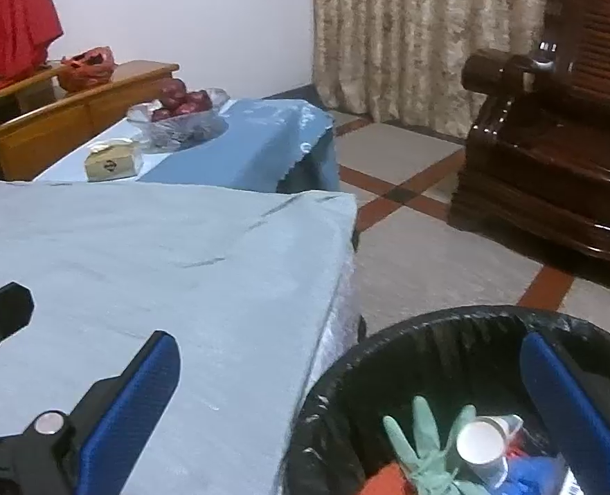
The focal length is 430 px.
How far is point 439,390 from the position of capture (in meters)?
0.422

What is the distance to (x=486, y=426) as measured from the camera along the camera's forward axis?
13.78 inches

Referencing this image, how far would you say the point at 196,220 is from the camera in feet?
2.198

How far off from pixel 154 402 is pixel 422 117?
2.443m

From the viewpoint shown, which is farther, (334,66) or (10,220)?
(334,66)

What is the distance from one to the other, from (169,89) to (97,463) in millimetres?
994

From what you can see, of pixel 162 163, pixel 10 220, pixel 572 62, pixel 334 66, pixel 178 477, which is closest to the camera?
pixel 178 477

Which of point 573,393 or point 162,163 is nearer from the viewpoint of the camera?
point 573,393

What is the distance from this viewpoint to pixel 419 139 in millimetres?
2220

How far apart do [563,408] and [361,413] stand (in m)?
0.327

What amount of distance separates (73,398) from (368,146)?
197.8cm

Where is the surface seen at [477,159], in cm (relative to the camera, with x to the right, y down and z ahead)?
(56.5, -28.6, 129.7)

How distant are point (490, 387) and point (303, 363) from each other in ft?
0.680

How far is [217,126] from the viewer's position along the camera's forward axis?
102.4cm

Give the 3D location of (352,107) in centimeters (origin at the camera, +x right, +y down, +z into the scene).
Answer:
(29.7, -89.4, 260.7)

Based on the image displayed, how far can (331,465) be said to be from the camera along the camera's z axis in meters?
0.298

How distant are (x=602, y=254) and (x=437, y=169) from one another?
964 millimetres

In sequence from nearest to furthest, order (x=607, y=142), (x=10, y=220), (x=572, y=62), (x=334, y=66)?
1. (x=10, y=220)
2. (x=607, y=142)
3. (x=572, y=62)
4. (x=334, y=66)

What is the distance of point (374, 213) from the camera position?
160.0 cm

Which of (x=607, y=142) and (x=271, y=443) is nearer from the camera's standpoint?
(x=271, y=443)

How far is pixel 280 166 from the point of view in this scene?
103.4 centimetres

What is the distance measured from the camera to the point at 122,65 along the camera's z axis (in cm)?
177.8

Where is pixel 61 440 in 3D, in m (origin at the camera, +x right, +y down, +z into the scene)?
(-0.050, 0.040, 0.070)
